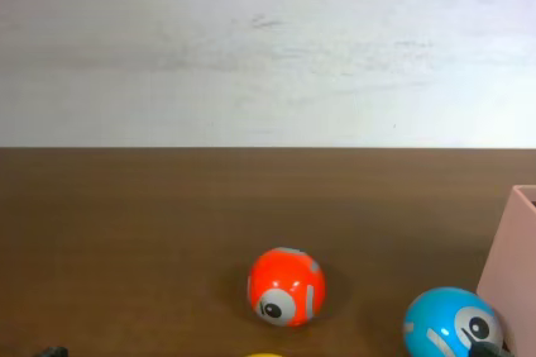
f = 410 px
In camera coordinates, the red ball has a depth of 0.290 m.
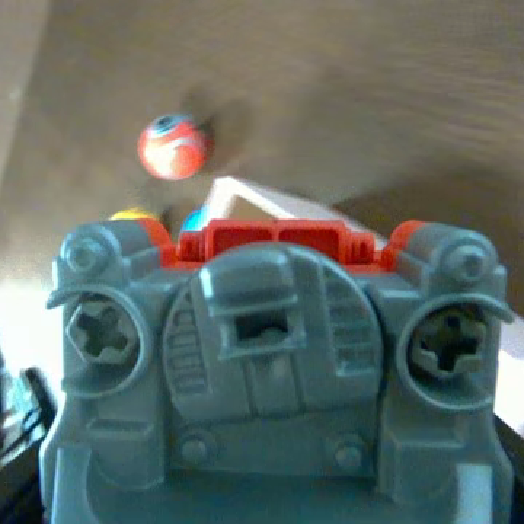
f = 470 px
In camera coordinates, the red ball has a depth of 0.440 m.
